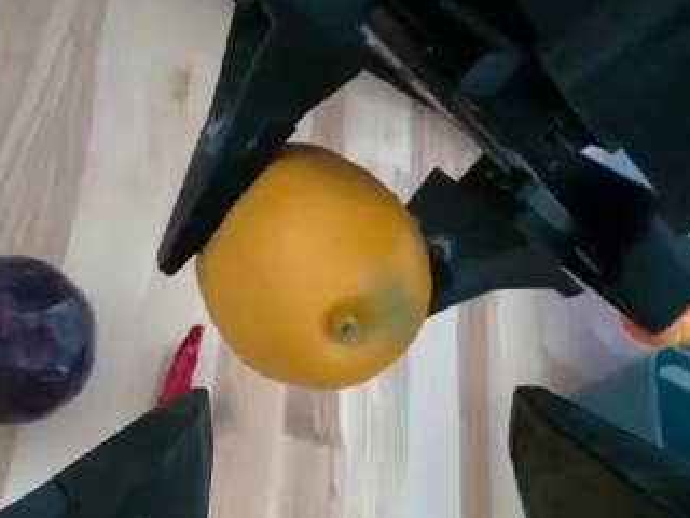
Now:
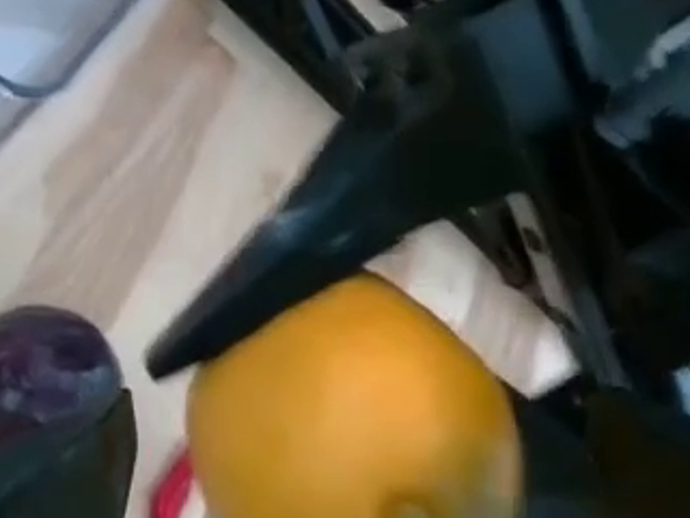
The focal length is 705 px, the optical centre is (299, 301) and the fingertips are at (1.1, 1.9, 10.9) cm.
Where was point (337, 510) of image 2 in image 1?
[298, 325]
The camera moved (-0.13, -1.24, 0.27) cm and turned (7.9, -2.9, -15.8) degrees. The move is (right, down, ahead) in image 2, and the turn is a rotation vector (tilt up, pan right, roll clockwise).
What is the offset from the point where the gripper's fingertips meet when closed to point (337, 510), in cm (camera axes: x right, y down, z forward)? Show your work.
Match in image 1: (298, 325)
Lens distortion: small
Without the rotation = (298, 325) rotated by (-7.9, 2.9, 15.8) degrees = (313, 426)
Disparity in y = 426 − 510 = -84 px
Pixels from centre = 426 − 301 = 125 px
Depth = (focal length × move down − pixels from centre × move ahead) ÷ disparity = (705 × (-1.24) − 125 × 0.27) ÷ (-84) = (-874.2 − 33.75) ÷ (-84) = -907.95 ÷ (-84) = 10.8 cm
Right of the camera = (x − centre x) × depth ÷ focal length = (337 − 299) × 10.8 ÷ 705 = 0.6 cm
Down from the camera = (y − centre y) × depth ÷ focal length = (510 − 301) × 10.8 ÷ 705 = 3.2 cm
From the fingertips = (right, down, depth) − fingertips = (0.6, 3.2, 10.8) − (1.1, 1.9, 10.9) = (-0.5, 1.3, -0.1) cm
Would the fingertips close on that exact spot? maybe
